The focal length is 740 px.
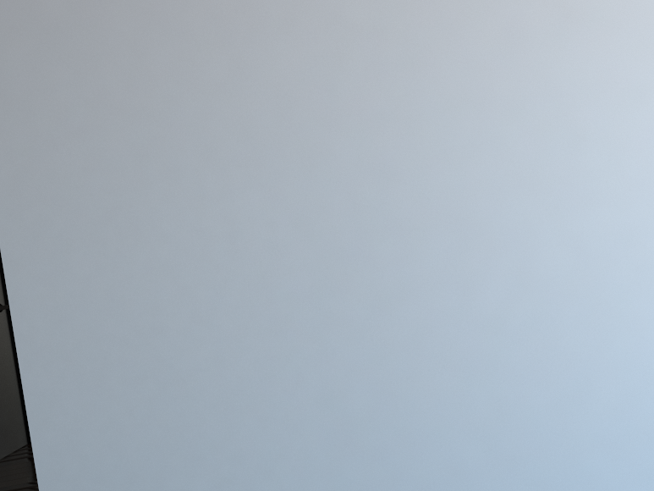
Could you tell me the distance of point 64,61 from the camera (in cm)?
224

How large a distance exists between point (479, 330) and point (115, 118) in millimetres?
1232

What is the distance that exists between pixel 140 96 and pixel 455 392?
4.14 ft

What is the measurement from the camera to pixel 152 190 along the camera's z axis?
2.23 m

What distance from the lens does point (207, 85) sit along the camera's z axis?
2.21 metres

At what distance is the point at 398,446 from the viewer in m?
2.18

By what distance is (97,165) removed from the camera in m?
2.24

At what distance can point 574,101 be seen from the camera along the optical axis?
2.13 m

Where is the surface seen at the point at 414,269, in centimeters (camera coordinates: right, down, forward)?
(26, 7, 217)

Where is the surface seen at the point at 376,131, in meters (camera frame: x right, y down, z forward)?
(0.14, -0.33, 2.17)

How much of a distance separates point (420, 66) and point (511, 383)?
0.97 m

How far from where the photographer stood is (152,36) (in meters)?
2.22

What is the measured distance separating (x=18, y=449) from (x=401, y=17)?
4.31 metres

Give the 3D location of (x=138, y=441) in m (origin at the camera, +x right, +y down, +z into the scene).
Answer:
(-0.55, 0.58, 2.24)

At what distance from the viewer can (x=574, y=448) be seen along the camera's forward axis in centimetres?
214

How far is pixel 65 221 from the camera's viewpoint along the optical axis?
2249 millimetres

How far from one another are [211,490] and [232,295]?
22.8 inches

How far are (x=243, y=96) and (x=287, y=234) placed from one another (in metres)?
0.42
